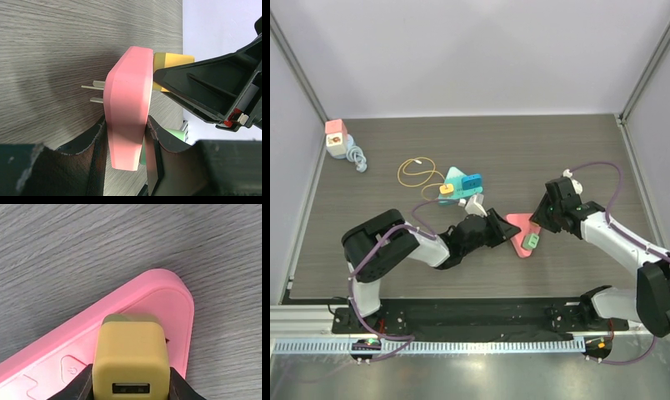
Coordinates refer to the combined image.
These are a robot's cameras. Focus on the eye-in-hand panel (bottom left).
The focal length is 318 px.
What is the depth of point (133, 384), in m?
0.113
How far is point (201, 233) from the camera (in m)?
0.164
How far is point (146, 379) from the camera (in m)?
0.113
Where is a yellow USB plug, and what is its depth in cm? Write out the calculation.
Pixel: (131, 388)
Edge pixels: (93, 384), (168, 384)
Size in pixels = 168 - 93 = 75 px
Actual size ≈ 2.7 cm
Depth = focal length × actual size / size in pixels = 318 × 2.7 / 75 = 11.4 cm
